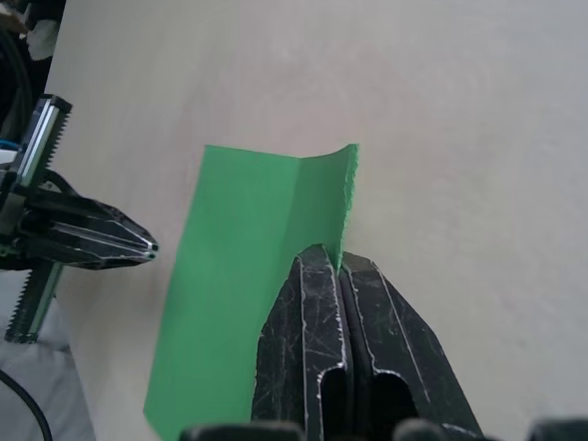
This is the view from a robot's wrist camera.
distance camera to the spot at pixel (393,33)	13.9 centimeters.
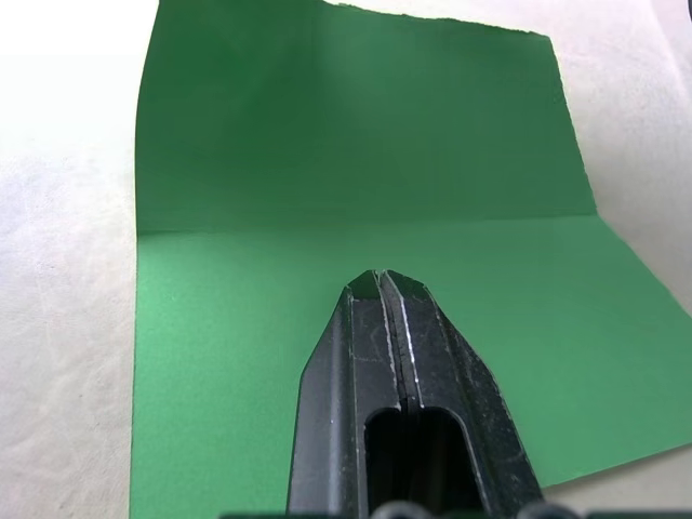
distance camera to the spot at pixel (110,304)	9.4 centimeters.
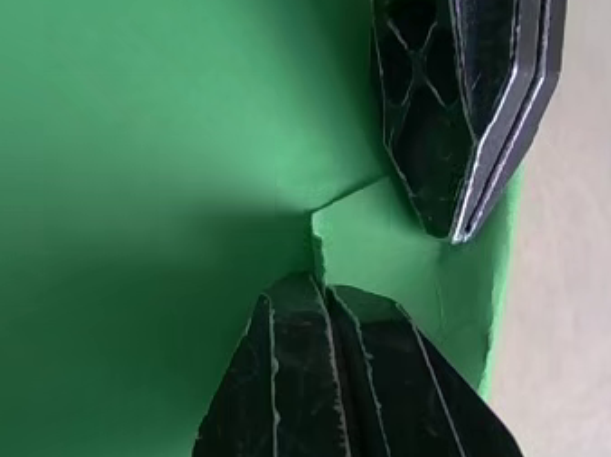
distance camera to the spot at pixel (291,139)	11.1 centimeters.
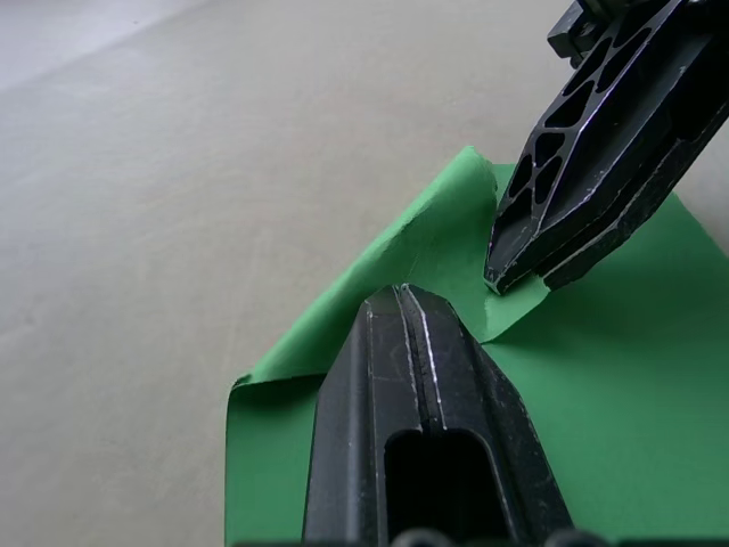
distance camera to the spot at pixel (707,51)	8.8 centimeters.
